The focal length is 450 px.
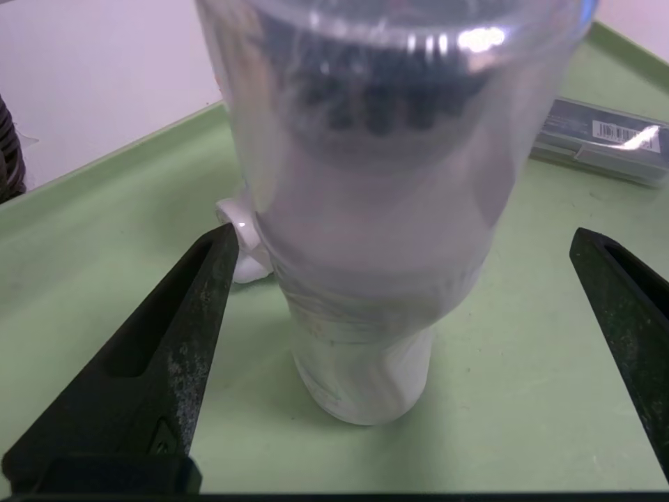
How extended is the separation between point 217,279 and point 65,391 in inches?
1.62

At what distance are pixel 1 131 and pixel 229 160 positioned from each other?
8.9 centimetres

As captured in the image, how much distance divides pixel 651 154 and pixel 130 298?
250mm

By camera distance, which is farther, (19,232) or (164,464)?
(19,232)

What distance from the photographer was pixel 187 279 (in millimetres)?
101

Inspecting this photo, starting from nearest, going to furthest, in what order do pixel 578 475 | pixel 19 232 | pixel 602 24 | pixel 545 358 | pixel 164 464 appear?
pixel 164 464
pixel 578 475
pixel 545 358
pixel 19 232
pixel 602 24

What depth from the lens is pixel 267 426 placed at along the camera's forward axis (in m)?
0.161

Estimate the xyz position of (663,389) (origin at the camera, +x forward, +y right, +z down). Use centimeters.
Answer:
(8.0, 6.3, 2.6)

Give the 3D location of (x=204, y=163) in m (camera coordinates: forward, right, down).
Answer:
(0.222, -0.062, -0.042)

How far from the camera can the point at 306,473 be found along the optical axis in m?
0.153

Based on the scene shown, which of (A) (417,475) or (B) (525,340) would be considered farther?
(B) (525,340)

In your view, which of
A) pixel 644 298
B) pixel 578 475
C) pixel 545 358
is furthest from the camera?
pixel 545 358

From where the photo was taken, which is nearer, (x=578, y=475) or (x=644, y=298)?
(x=644, y=298)

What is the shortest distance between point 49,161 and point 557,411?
0.823 feet

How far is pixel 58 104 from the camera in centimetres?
24.4

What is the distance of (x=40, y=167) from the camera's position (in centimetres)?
22.2

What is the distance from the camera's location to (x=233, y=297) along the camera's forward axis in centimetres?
18.6

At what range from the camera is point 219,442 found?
6.22 inches

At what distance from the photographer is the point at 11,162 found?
0.199 meters

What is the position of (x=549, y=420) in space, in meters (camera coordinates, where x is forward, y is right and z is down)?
(0.161, 0.080, 0.063)

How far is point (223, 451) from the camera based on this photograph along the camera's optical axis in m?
0.157

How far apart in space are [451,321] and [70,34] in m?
0.272

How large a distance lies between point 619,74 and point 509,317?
190 mm
